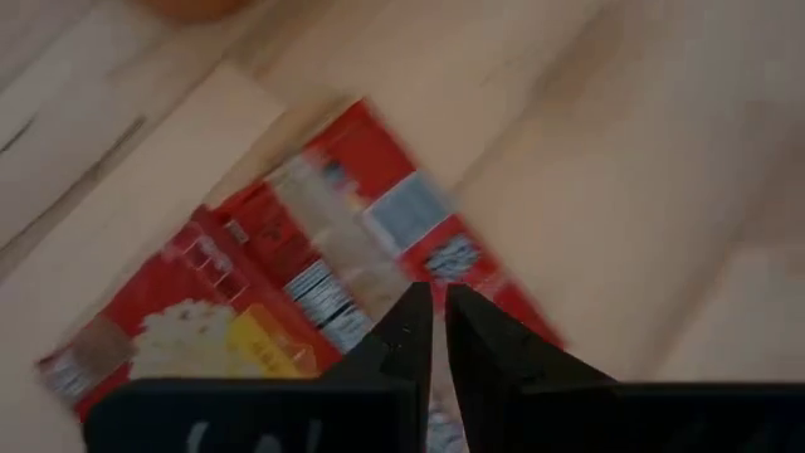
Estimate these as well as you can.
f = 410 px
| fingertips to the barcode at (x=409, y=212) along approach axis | 11.8 centimetres. |
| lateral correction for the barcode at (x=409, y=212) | Left: 0.8 centimetres. |
